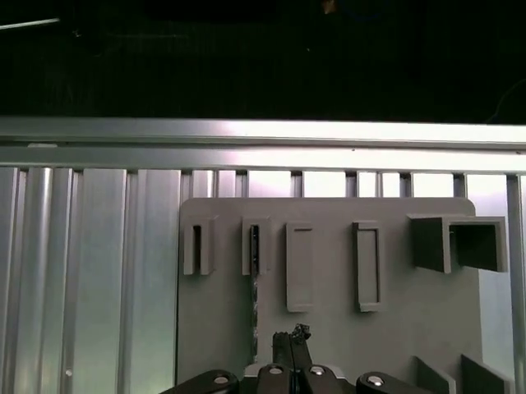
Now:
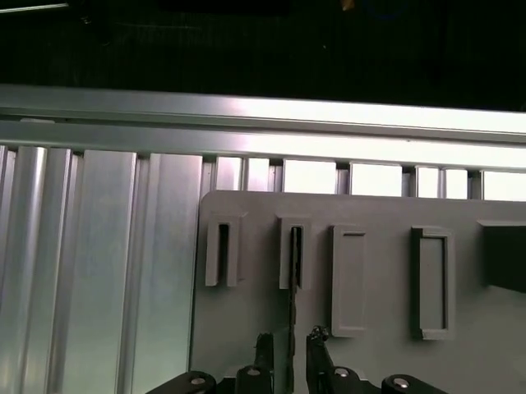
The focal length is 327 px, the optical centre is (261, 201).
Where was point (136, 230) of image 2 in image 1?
[128, 233]
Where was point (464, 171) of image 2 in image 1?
[397, 174]
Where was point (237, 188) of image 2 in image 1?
[210, 195]
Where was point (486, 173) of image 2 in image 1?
[415, 175]
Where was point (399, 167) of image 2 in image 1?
[343, 173]
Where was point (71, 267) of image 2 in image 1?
[76, 265]
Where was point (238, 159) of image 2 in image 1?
[210, 171]
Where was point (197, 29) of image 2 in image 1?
[185, 37]
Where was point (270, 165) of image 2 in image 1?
[237, 175]
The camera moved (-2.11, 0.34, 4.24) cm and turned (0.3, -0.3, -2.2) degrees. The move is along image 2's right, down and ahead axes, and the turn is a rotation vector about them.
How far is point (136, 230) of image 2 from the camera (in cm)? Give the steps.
Match in image 1: (128, 233)
Lens distortion: small
Corrected for the turn = (128, 233) rotated by (-0.3, 0.3, 2.2) degrees = (129, 230)
Parallax in x = 129 - 136 = -7 px, too small to triangulate
Estimated depth ≈ 18.7 cm
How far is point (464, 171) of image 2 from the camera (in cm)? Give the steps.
Match in image 1: (397, 174)
Lens distortion: small
Corrected for the turn = (397, 174) rotated by (-0.3, 0.3, 2.2) degrees = (400, 181)
Parallax in x = 400 - 464 = -64 px
Pixels from centre = 400 - 261 = 139 px
Depth = (focal length * move right - pixels from centre * move ahead) / parallax = (327 * (-2.11) - 139 * 4.24) / (-64) = (-689.97 - 589.36) / (-64) = -1279.33 / (-64) = 20.0 cm
